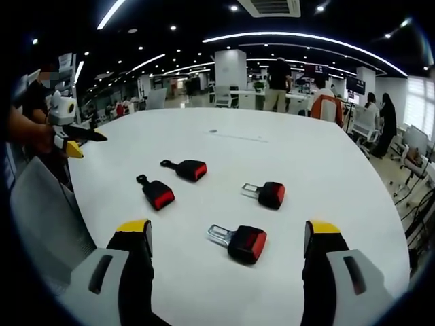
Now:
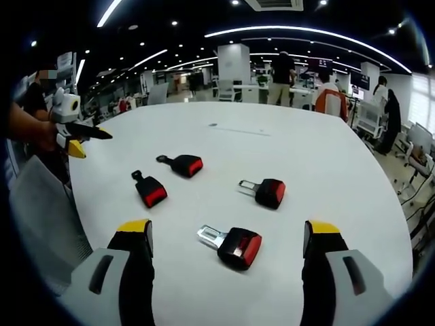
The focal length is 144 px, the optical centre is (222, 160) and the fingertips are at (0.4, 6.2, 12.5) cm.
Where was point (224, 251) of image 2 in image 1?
[234, 247]
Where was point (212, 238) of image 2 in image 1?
[221, 236]
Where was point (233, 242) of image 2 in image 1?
[241, 238]
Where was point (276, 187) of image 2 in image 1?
[277, 190]
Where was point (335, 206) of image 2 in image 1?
[332, 207]
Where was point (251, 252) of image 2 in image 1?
[258, 248]
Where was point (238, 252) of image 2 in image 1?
[246, 248]
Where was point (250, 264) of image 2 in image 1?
[257, 258]
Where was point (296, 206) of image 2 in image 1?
[295, 207]
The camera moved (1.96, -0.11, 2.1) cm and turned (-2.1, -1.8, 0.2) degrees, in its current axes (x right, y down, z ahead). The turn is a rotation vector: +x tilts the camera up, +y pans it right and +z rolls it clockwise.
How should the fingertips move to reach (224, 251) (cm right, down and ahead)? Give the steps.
Same point in image 1: (234, 247)
Lens distortion: significant, but it mostly cancels in the depth
Corrected for the turn = (234, 247) rotated by (2.1, 1.8, -0.2) degrees = (239, 240)
Parallax in x = 239 - 224 = 15 px
Pixels from centre = 239 - 222 = 17 px
Depth = (focal length * move right - pixels from centre * move ahead) / parallax = (144 * 1.96 - 17 * 2.1) / 15 = (282.24 - 35.7) / 15 = 246.54 / 15 = 16.4 cm
Right of the camera: about 0.3 cm
Down from the camera: about 12.2 cm
Offset = (right, down, depth) - fingertips = (0.3, 12.2, 16.4) - (0.4, 6.2, 12.5) = (-0.1, 6.0, 3.9) cm
Between the fingers? no
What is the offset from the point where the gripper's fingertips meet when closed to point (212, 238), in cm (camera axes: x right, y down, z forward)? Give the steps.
Same point in image 1: (221, 236)
Lens distortion: too large to triangulate
Depth: about 19.3 cm
Right of the camera: about -1.5 cm
Down from the camera: about 11.7 cm
Offset = (right, down, depth) - fingertips = (-1.5, 11.7, 19.3) - (0.4, 6.2, 12.5) = (-1.9, 5.5, 6.8) cm
Between the fingers? no
